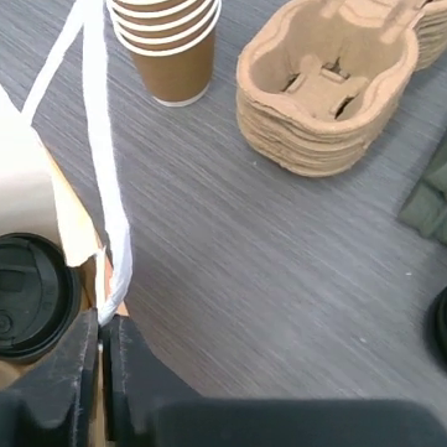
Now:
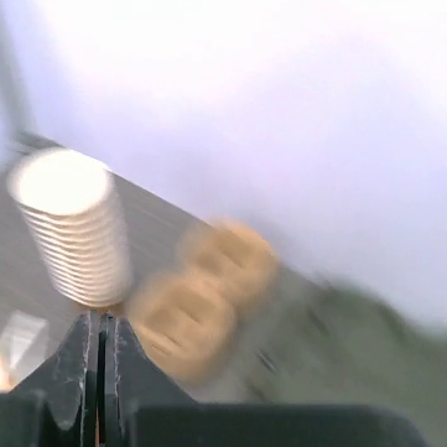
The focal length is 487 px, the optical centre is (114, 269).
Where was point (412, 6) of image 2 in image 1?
out of view
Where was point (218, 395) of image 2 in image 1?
[358, 195]
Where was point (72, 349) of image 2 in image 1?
on the gripper
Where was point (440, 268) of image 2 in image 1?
out of view
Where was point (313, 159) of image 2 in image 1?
out of view
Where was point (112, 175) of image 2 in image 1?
out of view
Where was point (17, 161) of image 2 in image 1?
out of view
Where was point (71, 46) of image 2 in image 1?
out of view
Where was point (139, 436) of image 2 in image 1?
on the gripper
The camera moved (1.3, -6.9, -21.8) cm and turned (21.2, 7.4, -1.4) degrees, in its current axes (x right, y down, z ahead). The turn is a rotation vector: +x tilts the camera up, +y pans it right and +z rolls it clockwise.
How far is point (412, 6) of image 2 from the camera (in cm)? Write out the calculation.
Same point in image 1: out of view, so can't triangulate
Estimated depth ~ 41.3 cm
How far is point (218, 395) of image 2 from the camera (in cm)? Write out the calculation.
Same point in image 1: (358, 195)
Lens distortion: small
Corrected for the turn = (358, 195) rotated by (-21.2, -7.4, 1.4) degrees = (286, 382)
Disparity in x = 286 - 218 = 68 px
Pixels from centre = 286 - 114 = 172 px
Depth = (focal length * move right - pixels from centre * move ahead) / disparity = (487 * 1.3 - 172 * (-21.8)) / 68 = (633.1 - (-3749.6)) / 68 = 4382.7 / 68 = 64.5 cm
